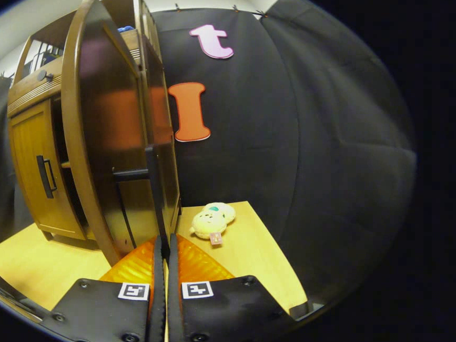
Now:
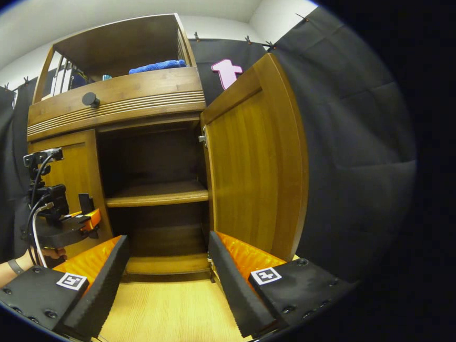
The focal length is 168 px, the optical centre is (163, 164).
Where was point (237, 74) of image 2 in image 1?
[220, 37]
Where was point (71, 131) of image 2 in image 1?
[34, 104]
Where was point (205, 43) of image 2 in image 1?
[186, 13]
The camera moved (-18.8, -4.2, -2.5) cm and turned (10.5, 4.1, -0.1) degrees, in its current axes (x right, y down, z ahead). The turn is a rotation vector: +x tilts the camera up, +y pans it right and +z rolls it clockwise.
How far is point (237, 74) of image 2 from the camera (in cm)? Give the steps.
Same point in image 1: (220, 37)
Lens distortion: too large to triangulate
Depth ≈ 82.2 cm
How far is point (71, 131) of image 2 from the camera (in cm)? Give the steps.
Same point in image 1: (34, 104)
Lens distortion: too large to triangulate
Depth ≈ 43.5 cm
